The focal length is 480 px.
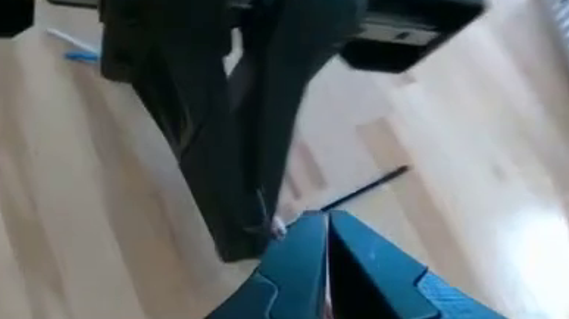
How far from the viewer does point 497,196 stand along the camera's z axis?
14.48 inches

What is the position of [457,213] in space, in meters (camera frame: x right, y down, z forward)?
(0.125, 0.039, 0.341)

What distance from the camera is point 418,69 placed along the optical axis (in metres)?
0.400

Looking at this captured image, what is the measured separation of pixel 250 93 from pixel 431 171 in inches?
9.29

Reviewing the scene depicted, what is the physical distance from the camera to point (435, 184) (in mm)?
346

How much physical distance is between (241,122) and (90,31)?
0.189m

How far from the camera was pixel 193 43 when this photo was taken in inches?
5.25

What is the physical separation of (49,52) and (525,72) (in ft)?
1.389

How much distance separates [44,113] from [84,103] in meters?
0.021

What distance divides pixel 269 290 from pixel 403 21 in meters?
0.139

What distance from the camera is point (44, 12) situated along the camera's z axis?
0.279 metres

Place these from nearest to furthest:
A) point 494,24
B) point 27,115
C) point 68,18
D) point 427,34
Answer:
point 427,34, point 27,115, point 68,18, point 494,24

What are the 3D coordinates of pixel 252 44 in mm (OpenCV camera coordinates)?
(-11, -38, 157)

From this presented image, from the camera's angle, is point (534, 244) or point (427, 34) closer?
point (427, 34)

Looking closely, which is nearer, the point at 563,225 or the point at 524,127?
the point at 563,225

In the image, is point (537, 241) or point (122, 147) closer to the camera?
point (122, 147)

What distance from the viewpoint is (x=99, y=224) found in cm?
23.9

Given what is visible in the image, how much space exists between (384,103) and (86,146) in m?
0.216

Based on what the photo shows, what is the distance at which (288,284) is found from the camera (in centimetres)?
6.9

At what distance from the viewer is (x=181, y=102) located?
136 mm

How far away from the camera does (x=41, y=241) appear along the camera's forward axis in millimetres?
225

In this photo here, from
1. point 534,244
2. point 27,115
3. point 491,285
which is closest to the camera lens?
point 27,115

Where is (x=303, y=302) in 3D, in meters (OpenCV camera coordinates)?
(0.003, 0.019, 0.064)
